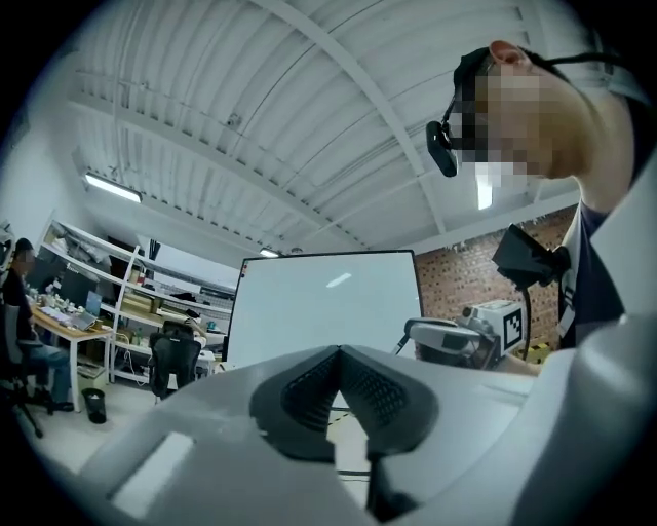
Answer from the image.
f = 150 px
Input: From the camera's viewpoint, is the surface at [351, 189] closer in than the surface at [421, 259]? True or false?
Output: true
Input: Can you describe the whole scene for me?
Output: A dark gripper with textured jaws points into a bright room with a white beamed ceiling, a large whiteboard and a brick wall. On the right, a person with a device strapped to their head stands close by, near a box bearing a black-and-white square marker. On the left, another person sits at a desk beside cluttered shelves.
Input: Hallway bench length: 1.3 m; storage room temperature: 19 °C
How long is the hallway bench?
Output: The hallway bench is 1.3 m long.
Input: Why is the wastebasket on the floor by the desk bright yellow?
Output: It's actually black.
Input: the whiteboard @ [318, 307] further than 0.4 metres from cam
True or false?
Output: true
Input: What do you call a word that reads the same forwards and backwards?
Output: A word that reads the same in both directions is called a palindrome.
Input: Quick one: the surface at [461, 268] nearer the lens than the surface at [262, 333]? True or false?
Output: false
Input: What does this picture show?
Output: It shows a fisheye view from a gripper in a workshop-like office, with a person wearing head-mounted gear leaning in on the right and someone sitting at a desk on the left.
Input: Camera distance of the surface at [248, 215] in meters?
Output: about 2.17 metres
